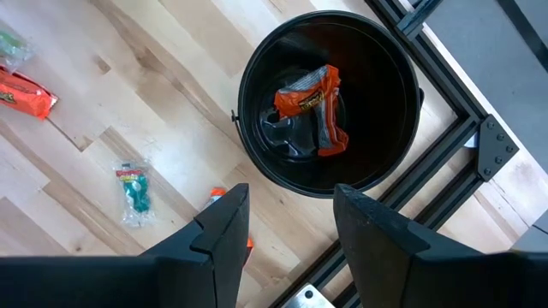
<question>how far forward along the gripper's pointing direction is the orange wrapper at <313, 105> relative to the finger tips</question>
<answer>About 210 mm</answer>
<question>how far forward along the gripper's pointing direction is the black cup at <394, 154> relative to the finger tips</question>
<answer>About 122 mm</answer>
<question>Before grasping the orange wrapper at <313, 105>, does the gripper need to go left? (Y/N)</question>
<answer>N</answer>
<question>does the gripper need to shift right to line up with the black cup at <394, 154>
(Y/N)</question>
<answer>Y</answer>
